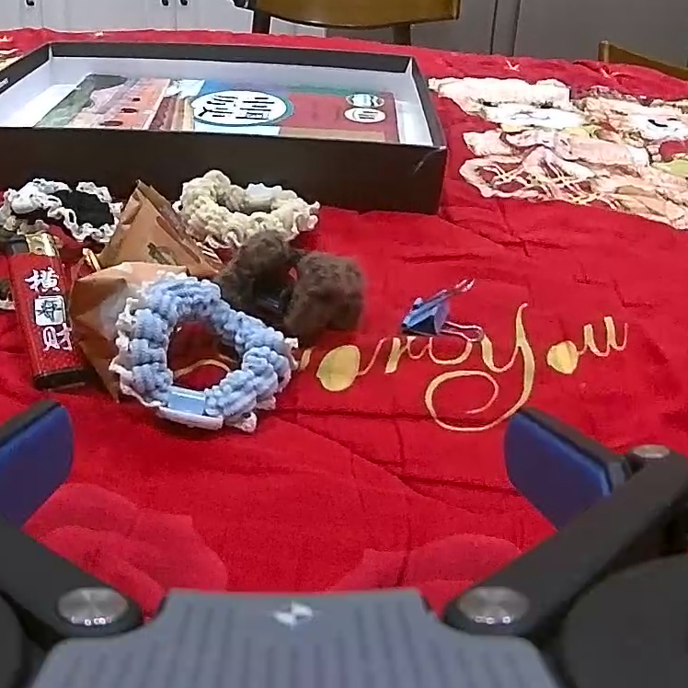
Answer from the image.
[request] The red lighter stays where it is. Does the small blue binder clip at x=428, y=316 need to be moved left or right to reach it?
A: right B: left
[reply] B
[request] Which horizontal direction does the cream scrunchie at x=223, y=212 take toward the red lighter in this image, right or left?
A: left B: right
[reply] A
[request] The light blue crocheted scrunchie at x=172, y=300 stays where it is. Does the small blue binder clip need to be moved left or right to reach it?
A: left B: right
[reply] A
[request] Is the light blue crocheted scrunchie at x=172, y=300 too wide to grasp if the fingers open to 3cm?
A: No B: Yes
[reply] B
